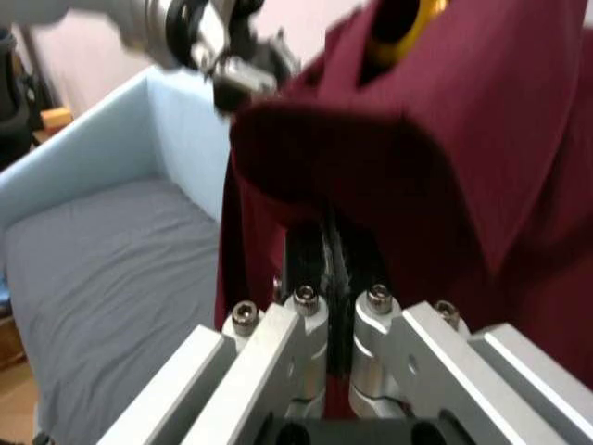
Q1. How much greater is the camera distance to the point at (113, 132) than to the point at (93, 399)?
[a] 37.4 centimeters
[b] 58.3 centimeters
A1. [b] 58.3 centimeters

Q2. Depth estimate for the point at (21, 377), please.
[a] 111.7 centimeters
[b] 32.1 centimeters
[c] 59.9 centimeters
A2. [a] 111.7 centimeters

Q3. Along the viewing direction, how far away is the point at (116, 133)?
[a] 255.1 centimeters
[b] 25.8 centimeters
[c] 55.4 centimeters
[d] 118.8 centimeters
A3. [d] 118.8 centimeters

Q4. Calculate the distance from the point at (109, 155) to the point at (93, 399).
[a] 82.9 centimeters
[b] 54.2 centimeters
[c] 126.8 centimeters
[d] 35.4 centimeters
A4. [a] 82.9 centimeters

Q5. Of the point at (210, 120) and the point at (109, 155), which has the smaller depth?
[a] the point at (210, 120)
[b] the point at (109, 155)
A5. [a] the point at (210, 120)

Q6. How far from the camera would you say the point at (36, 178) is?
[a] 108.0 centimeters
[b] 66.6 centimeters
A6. [a] 108.0 centimeters

